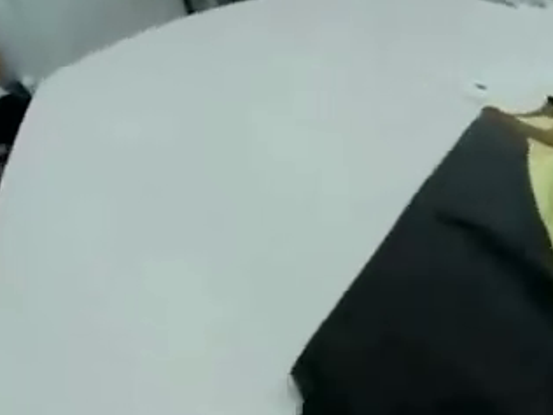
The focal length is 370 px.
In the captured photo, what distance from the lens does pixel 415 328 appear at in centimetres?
15.2

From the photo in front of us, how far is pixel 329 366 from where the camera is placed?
0.471 feet

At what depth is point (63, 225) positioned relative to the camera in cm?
24.7

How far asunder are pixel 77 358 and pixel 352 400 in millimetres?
139

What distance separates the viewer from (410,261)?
0.180 meters

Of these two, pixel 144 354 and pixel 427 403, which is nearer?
pixel 427 403

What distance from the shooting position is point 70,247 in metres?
0.226

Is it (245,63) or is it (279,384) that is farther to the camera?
(245,63)

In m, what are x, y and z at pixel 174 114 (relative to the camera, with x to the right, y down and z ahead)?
(-0.095, -0.093, 0.344)

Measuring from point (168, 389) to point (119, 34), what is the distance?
2387mm

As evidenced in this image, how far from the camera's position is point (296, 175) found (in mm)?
245

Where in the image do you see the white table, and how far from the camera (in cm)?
(212, 186), 24.8 cm

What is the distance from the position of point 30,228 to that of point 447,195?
0.303 m

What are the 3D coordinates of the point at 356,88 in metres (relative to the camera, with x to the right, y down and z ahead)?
(0.076, -0.114, 0.335)

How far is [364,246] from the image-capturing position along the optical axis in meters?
0.195

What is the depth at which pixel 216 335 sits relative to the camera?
0.541 feet

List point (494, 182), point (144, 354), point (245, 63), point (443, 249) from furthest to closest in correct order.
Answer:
point (245, 63) > point (494, 182) > point (443, 249) > point (144, 354)

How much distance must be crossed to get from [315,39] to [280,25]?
0.349 ft
